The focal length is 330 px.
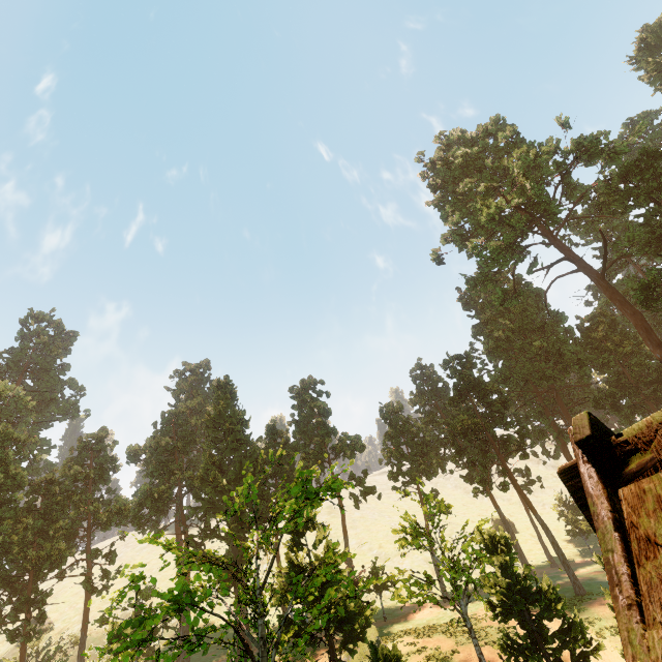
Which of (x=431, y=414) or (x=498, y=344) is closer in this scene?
(x=498, y=344)

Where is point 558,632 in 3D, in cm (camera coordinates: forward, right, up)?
(1513, 1038, -1379)

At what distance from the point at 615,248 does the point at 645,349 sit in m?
11.5

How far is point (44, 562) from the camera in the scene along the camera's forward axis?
33.1 meters

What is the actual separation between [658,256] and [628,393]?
13.8 m

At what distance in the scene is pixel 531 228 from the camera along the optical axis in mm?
34094

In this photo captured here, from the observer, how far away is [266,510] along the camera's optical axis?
4216 cm

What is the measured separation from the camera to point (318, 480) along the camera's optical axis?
47.4 meters

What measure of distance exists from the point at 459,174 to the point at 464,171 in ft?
4.12

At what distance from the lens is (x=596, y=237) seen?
47781 mm

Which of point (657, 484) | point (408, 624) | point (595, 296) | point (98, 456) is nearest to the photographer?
point (657, 484)

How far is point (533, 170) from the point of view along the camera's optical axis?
33844 millimetres

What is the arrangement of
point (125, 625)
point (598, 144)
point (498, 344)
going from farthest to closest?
1. point (498, 344)
2. point (598, 144)
3. point (125, 625)

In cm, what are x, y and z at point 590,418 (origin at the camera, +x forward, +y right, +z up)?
(293, 229, -77)

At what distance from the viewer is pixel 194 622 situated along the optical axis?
12172mm

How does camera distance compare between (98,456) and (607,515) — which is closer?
(607,515)

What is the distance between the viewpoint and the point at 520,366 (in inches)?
1660

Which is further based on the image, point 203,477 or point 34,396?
point 34,396

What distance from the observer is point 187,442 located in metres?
47.6

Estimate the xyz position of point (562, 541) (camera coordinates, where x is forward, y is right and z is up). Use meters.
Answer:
(54.00, 37.72, -34.34)

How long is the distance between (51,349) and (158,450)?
35.4 m

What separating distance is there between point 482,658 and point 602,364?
3101 centimetres

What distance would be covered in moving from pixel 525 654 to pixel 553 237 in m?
34.6
